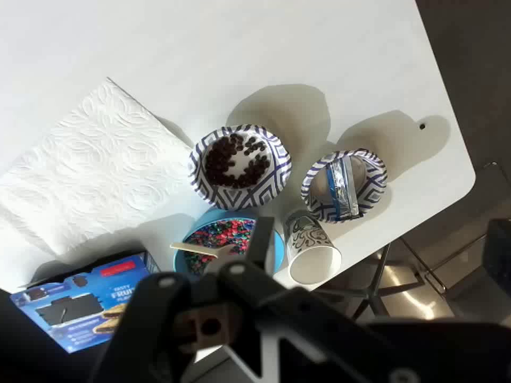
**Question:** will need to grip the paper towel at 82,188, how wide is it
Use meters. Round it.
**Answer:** 0.18 meters

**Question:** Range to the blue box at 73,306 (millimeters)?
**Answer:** 627 millimeters

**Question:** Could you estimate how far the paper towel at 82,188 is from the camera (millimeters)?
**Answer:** 558 millimeters

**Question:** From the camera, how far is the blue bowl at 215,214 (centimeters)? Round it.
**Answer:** 61 centimeters

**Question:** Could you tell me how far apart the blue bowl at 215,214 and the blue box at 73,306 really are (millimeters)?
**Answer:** 274 millimeters

